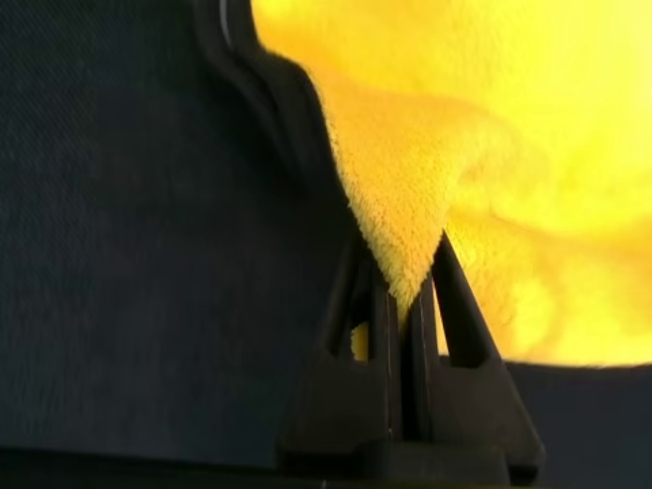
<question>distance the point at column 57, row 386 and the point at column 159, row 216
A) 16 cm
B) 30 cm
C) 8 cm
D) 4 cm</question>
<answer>C</answer>
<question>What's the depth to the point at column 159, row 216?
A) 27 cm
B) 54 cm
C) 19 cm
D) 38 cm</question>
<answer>C</answer>
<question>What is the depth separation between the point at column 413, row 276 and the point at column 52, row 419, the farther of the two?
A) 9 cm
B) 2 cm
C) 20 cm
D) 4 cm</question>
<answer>A</answer>
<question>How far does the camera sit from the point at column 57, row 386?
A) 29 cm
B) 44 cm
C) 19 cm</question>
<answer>C</answer>
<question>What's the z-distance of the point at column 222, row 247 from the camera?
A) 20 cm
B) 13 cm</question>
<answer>A</answer>
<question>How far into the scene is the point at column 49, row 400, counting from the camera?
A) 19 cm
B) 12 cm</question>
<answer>A</answer>
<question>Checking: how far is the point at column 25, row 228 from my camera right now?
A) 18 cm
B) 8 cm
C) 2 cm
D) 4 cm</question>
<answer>A</answer>
